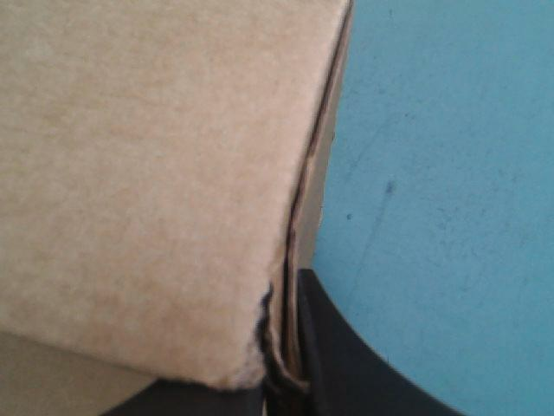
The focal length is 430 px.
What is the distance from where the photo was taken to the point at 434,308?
0.30m

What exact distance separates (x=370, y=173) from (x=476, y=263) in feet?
0.32

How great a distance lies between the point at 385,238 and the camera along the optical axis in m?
0.31

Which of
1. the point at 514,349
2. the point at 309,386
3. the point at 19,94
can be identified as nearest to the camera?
the point at 309,386

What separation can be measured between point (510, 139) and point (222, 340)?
1.034 feet

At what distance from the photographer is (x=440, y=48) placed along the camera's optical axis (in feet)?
1.11

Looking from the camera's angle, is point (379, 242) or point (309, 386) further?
point (379, 242)

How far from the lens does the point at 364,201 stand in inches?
12.41

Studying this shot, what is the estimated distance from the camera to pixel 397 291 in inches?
11.92

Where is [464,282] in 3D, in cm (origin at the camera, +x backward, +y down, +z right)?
(-30.3, 6.6, 13.2)

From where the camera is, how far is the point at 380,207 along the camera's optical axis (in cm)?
31.4

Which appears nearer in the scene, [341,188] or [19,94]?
[19,94]

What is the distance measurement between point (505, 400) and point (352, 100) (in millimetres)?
234

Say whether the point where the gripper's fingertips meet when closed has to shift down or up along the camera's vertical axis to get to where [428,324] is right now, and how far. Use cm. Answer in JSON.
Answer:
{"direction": "down", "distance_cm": 6.2}

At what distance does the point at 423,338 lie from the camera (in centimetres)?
29.7

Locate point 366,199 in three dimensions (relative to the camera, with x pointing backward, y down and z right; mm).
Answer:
(-316, 9, 67)

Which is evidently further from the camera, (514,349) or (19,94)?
(514,349)

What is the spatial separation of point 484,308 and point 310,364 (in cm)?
26.9

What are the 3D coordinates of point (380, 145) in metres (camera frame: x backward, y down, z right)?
(-0.323, -0.032, 0.079)

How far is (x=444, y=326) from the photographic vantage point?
298 millimetres

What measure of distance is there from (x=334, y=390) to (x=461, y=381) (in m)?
0.27

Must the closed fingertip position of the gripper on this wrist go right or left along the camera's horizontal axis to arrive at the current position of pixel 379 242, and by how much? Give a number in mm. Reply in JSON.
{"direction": "right", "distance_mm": 73}

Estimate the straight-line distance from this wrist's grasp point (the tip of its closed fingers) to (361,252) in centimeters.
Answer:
19.6

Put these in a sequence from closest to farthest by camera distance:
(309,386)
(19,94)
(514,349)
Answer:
(309,386) < (19,94) < (514,349)

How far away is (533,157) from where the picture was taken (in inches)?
12.55

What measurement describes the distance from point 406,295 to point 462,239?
0.06 meters

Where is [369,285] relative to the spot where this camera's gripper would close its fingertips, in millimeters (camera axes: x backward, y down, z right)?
(-182, 37, 65)
